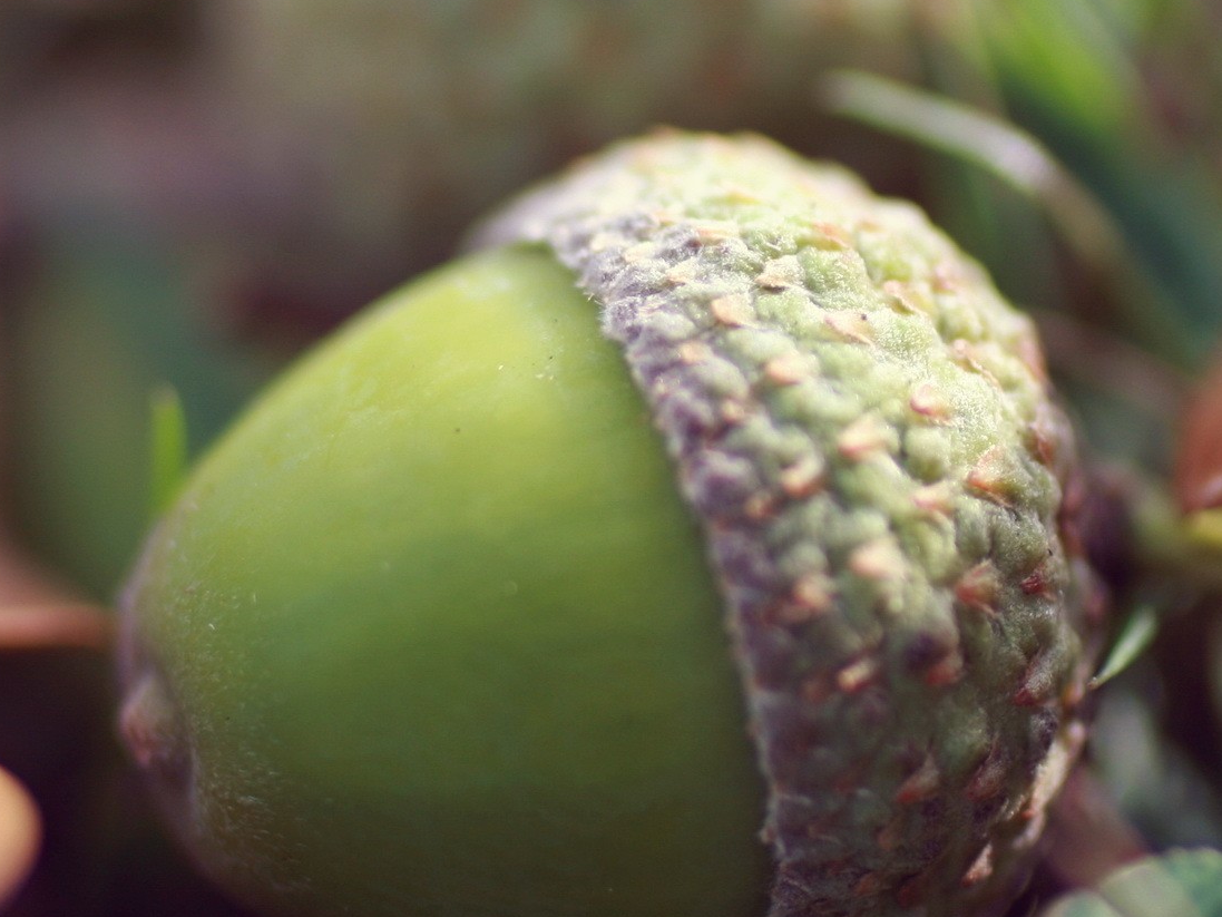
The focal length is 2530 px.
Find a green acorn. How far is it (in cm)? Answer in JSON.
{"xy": [636, 597], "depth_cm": 6.3}
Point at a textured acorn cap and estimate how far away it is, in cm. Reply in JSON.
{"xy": [850, 529], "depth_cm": 6.2}
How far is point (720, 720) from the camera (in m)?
0.062
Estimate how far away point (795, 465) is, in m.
0.063
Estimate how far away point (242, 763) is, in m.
0.065
